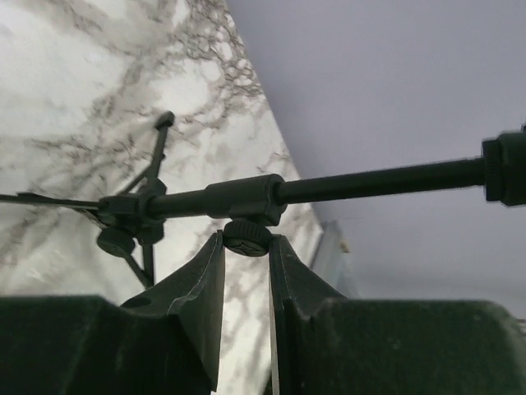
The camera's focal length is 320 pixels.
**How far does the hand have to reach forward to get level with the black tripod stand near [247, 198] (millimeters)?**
10 millimeters

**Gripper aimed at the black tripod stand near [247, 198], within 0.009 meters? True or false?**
false

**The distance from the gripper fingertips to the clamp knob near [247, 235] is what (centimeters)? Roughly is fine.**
2 centimeters

